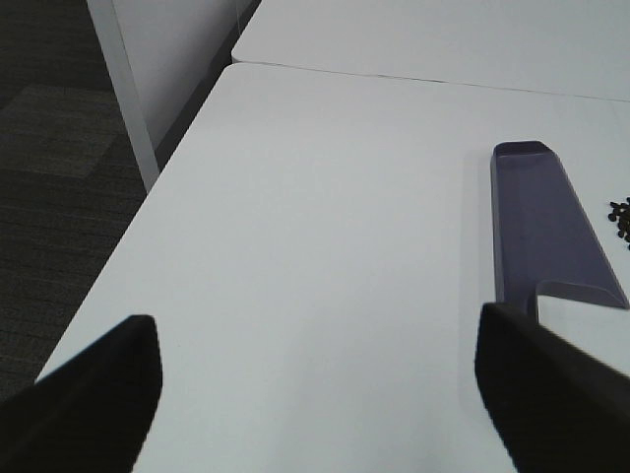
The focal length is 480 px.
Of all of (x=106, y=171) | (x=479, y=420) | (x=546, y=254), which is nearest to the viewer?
(x=479, y=420)

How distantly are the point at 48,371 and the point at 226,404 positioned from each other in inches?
5.59

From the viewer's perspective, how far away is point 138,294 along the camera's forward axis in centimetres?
42.4

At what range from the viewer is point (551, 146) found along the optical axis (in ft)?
1.845

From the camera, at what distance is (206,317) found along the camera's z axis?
1.342ft

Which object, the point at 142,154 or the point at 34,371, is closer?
the point at 142,154

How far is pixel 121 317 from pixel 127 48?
31.9 centimetres

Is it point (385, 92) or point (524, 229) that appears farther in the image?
point (385, 92)

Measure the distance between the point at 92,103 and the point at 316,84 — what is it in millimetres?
1458

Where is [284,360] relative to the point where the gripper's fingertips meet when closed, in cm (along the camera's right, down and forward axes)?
(-2.2, 8.3, 26.5)

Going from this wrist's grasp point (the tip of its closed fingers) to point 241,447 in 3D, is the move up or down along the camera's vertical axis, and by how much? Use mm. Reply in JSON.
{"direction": "down", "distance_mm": 131}

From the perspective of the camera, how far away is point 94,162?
160.8cm

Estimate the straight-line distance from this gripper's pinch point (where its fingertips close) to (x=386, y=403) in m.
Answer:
0.272

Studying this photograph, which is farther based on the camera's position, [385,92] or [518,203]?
[385,92]

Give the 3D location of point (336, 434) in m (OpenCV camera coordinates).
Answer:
(0.016, 0.156, 0.349)

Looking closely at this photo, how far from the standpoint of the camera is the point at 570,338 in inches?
15.91

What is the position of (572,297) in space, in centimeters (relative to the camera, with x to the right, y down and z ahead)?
(22.6, 7.1, 42.7)

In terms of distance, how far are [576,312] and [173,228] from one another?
372 mm

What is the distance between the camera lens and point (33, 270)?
132.6 centimetres

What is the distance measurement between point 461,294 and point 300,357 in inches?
6.02

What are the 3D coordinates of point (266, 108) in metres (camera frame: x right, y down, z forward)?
(-0.058, -0.131, 0.600)

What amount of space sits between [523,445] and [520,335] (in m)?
0.023

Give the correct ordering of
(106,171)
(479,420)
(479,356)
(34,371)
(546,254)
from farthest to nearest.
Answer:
(106,171) → (34,371) → (546,254) → (479,420) → (479,356)

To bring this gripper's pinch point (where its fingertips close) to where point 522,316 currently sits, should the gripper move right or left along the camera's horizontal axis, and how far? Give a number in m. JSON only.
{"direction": "right", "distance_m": 0.047}

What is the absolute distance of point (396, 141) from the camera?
56.4 cm

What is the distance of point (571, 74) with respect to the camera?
660 mm

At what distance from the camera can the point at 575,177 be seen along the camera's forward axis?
0.529 meters
